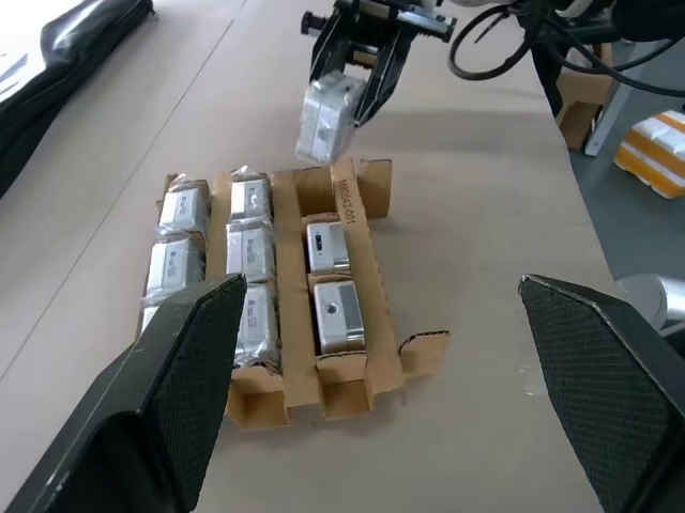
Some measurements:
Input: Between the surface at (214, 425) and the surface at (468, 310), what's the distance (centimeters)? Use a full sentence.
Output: The surface at (214, 425) and the surface at (468, 310) are 22.0 cm apart.
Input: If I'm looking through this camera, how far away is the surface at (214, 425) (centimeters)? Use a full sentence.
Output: The surface at (214, 425) sits 8.0 cm from the camera.
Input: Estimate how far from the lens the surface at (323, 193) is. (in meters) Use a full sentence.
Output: Looking through the camera, the surface at (323, 193) is about 0.307 m away.
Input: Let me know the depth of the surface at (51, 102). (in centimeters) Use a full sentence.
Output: Seen from the camera, the surface at (51, 102) lies at a depth of 42.7 cm.
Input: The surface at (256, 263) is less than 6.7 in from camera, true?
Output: no
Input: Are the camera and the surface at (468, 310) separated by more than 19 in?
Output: no
